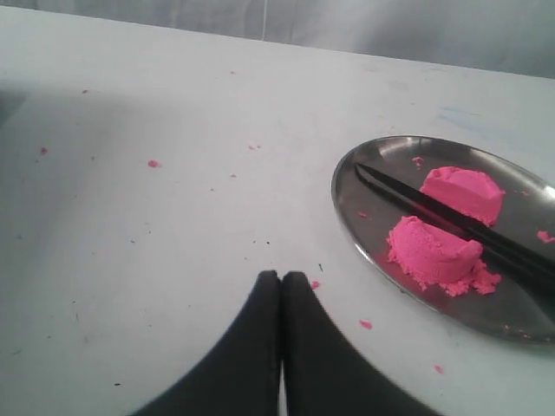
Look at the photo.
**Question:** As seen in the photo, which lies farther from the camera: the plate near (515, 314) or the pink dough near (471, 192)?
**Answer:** pink dough

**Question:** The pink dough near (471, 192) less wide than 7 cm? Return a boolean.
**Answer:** true

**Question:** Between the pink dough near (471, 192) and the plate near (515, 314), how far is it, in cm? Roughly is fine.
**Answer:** 11

